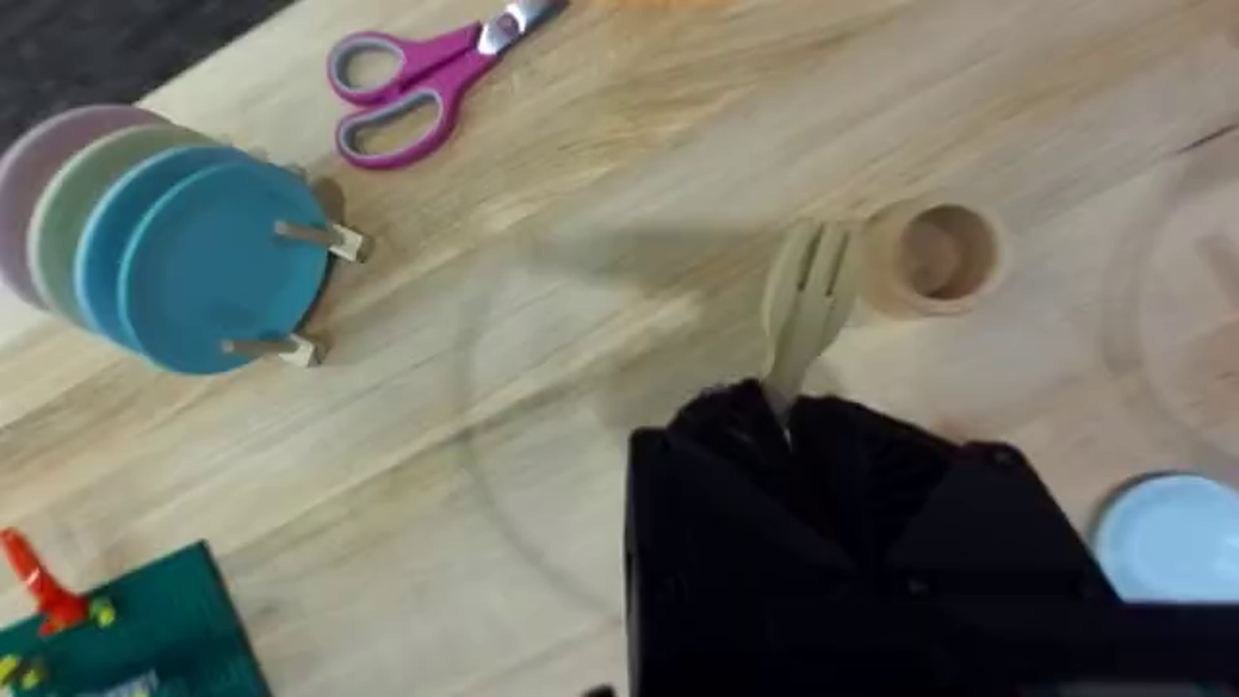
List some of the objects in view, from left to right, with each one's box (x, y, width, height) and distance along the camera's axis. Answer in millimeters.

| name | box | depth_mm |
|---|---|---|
| dark green board | [0, 542, 269, 155] | 432 |
| green plate | [27, 124, 186, 203] | 302 |
| blue plate | [74, 145, 174, 203] | 299 |
| blue plate | [120, 163, 209, 211] | 335 |
| purple scissors | [327, 0, 238, 168] | 393 |
| small wooden cup | [863, 197, 148, 119] | 369 |
| light blue round lid | [1094, 474, 145, 128] | 367 |

